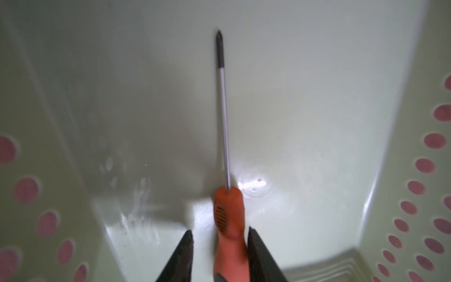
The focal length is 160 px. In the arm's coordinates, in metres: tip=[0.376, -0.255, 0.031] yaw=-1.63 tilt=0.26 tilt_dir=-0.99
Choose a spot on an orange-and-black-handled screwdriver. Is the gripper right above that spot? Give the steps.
Orange-and-black-handled screwdriver: pixel (228, 219)
Where the gripper would land: (223, 232)
Gap right in the picture: about 0.002 m
Gap up in the picture: about 0.015 m
Picture right, in the arm's axes = (cos(yaw), sin(yaw)) = (cos(-1.63), sin(-1.63)) = (-0.059, -0.998)
Picture up, in the arm's axes = (-sin(yaw), cos(yaw)) = (0.998, -0.059)
Move = gap right * picture right + gap up * picture up = 0.002 * (-0.059, -0.998) + 0.015 * (0.998, -0.059) = (0.015, -0.003) m
New position = tip + move = (0.376, -0.255) + (0.015, -0.003) = (0.391, -0.258) m
Length of the move = sqrt(0.015^2 + (-0.003)^2) = 0.015 m
Lined up (within 0.02 m)? 0.015 < 0.02, so yes
